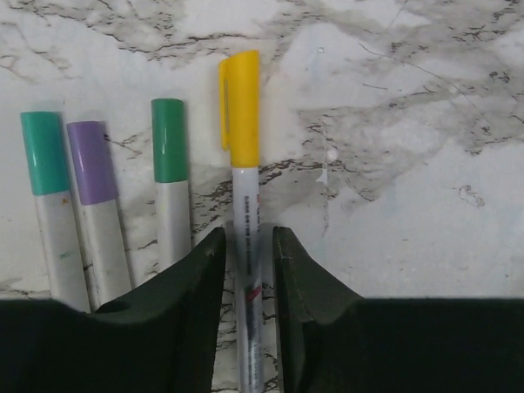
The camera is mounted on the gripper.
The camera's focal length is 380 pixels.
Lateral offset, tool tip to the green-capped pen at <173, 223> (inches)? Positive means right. -1.1
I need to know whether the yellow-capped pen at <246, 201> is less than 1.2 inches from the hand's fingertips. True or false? True.
